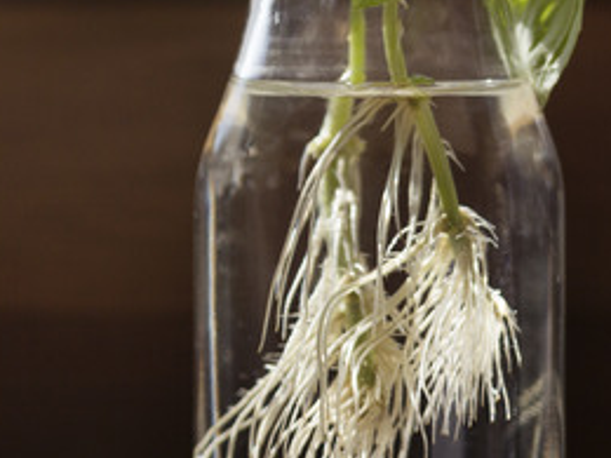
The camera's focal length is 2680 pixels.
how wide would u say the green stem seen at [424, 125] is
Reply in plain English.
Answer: Looks like 3 millimetres.
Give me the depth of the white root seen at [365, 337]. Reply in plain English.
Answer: Roughly 517 millimetres.
